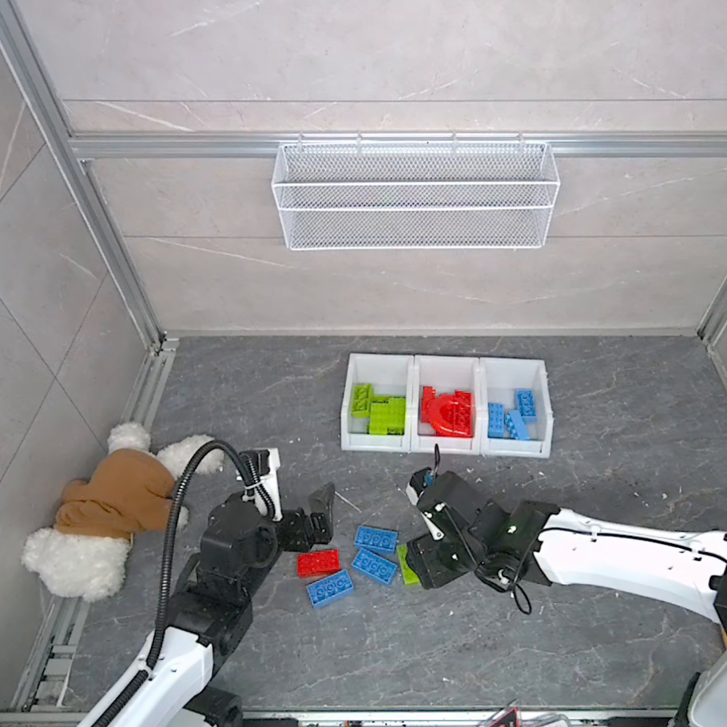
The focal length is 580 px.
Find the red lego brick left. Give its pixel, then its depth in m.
(310, 563), 0.893 m
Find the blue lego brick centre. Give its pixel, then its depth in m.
(369, 564), 0.892 m
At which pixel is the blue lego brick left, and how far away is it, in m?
(322, 593), 0.872 m
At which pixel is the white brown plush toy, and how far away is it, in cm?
(120, 502), 88.7 cm
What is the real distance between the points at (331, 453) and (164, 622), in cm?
50.0
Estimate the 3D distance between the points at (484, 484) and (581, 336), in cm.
42.5
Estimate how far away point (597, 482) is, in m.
1.014
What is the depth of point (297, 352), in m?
1.203
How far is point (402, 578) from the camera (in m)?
0.894
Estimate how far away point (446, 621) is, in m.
0.858
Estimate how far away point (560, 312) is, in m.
1.237
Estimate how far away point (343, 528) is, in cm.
95.2
